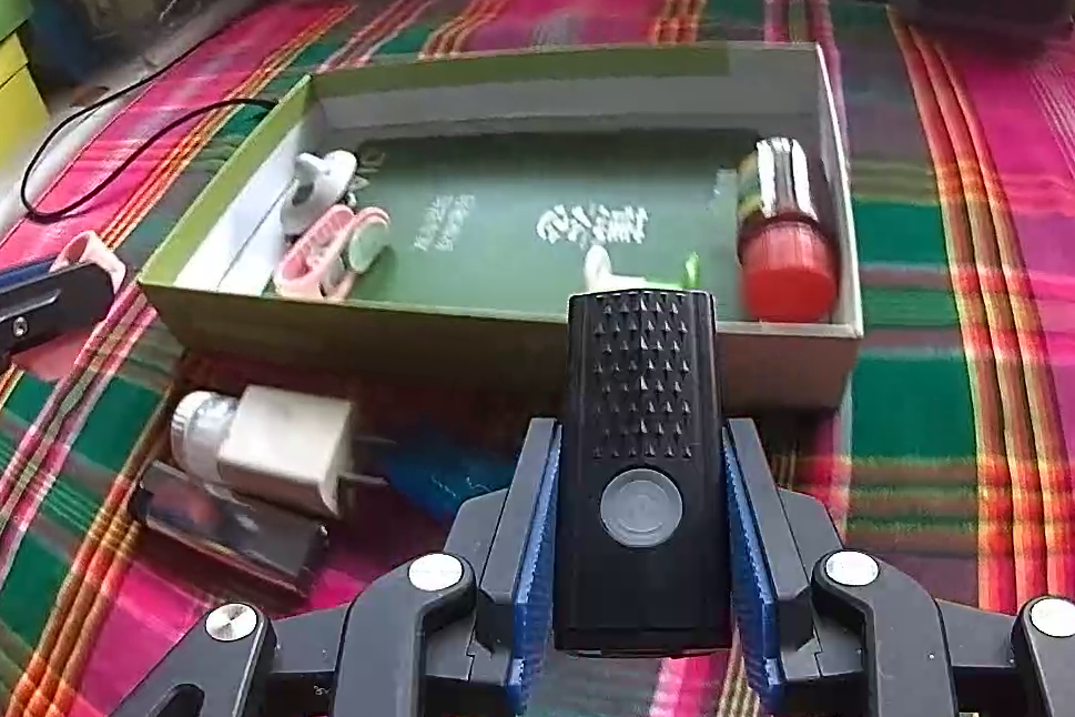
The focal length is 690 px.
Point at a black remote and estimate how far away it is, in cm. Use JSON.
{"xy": [640, 578], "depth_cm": 9.8}
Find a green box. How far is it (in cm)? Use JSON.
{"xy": [215, 262], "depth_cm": 24.5}
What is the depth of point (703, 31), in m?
0.357
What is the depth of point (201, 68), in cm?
43.9
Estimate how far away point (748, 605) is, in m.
0.083
